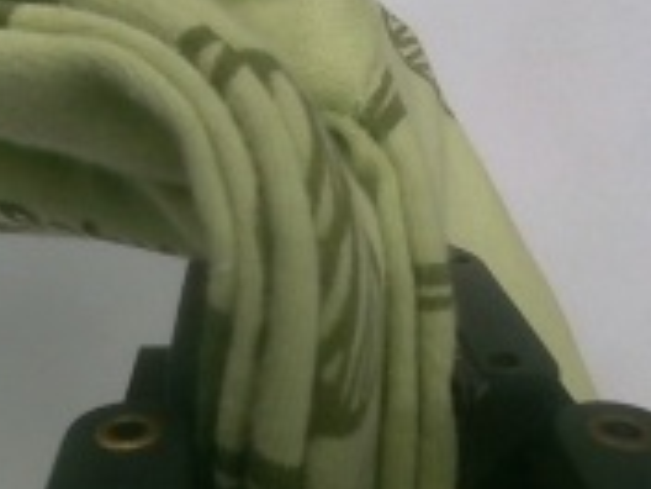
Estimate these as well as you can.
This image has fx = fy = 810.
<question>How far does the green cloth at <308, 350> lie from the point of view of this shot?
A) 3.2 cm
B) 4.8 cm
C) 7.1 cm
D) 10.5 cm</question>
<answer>C) 7.1 cm</answer>
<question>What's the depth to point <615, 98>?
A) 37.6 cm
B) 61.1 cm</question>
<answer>A) 37.6 cm</answer>
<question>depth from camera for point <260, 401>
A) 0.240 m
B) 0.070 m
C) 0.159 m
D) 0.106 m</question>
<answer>B) 0.070 m</answer>
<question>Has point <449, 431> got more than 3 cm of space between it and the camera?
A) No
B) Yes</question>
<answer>B) Yes</answer>
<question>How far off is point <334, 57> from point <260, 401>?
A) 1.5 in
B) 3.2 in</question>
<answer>A) 1.5 in</answer>
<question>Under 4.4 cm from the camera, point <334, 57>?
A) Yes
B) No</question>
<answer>B) No</answer>
